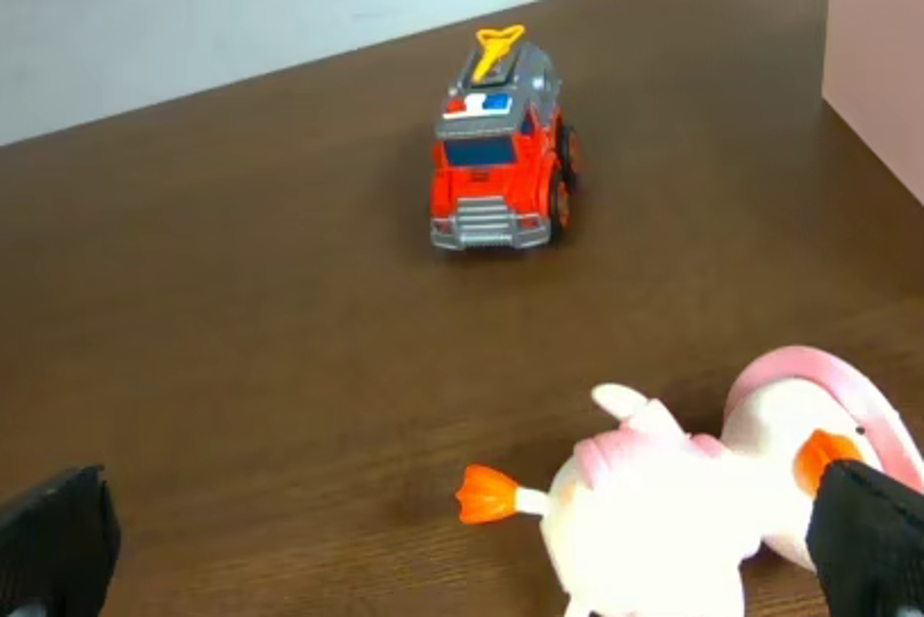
**Question:** You're looking through the wrist camera. How would you move to aim straight at the pink-and-white duck toy?
(A) left: 60 millimetres / down: 73 millimetres
(B) left: 60 millimetres / up: 73 millimetres
(C) right: 60 millimetres / down: 73 millimetres
(D) right: 60 millimetres / up: 73 millimetres
**Answer:** C

**Question:** Would the gripper still be short of the pink-and-white duck toy after advancing 40 millimetres in the direction it points?
(A) Yes
(B) No
**Answer:** A

